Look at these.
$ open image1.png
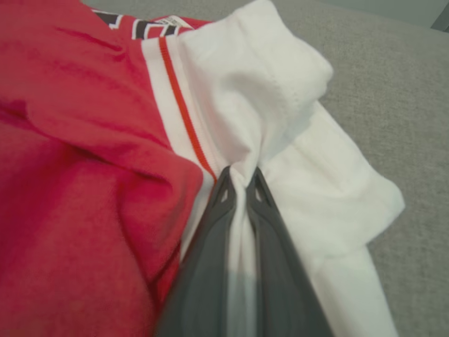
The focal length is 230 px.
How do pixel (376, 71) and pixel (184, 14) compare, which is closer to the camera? Pixel (376, 71) is the nearer one.
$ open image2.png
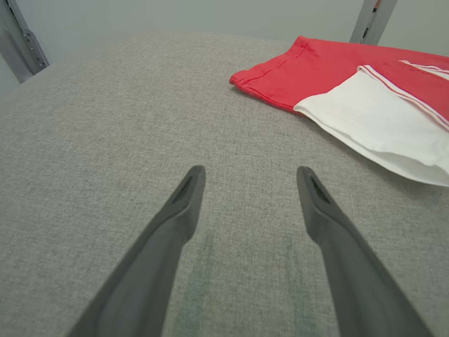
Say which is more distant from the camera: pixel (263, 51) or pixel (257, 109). It's pixel (263, 51).
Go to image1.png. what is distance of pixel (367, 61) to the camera About 5.3 in from the camera.
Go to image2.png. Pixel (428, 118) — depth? Roughly 7.2 in from the viewpoint.
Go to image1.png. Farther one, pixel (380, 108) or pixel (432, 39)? Pixel (432, 39) is further.
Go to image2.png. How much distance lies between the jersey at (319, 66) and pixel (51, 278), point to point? Roughly 11.8 in.
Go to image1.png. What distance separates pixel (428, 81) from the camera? Estimated at 5.0 in.
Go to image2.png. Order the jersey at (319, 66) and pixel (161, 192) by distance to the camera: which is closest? Pixel (161, 192), I think.
